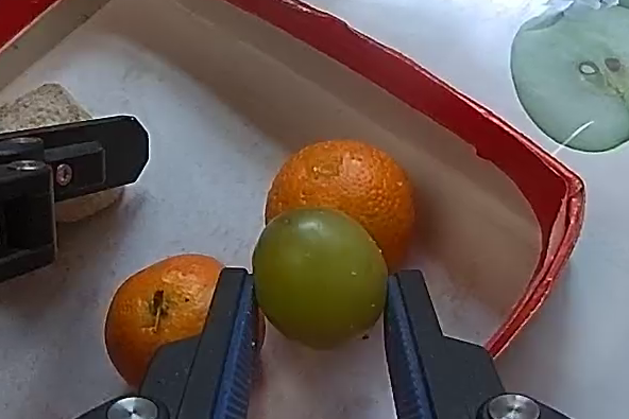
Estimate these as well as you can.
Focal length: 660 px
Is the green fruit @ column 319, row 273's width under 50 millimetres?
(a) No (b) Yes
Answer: (b) Yes
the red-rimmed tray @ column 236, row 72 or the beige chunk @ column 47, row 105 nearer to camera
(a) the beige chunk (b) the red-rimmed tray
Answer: (a) the beige chunk
